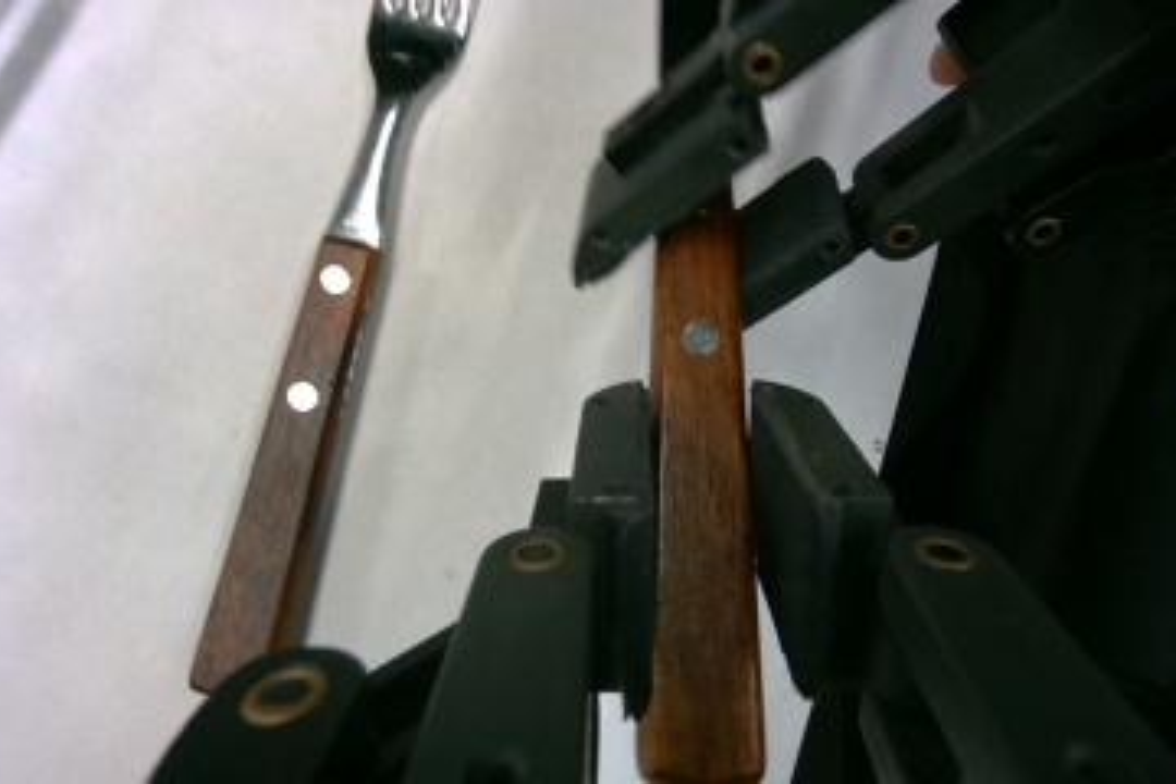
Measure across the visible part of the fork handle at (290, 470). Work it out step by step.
Real size: about 1.4 cm
Opposite edges: (256, 460), (325, 480)
Apparent size = sqrt((325 - 256)^2 + (480 - 460)^2) = 72 px
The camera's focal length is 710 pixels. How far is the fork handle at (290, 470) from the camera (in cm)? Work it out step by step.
Depth = focal length * real size / apparent size = 710 * 1.4 / 72 = 13.8 cm
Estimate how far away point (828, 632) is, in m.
0.071
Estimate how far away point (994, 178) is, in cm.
10.5
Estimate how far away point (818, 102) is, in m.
0.193
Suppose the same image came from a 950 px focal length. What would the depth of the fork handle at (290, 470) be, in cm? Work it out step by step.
Depth = focal length * real size / apparent size = 950 * 1.4 / 72 = 18.5 cm
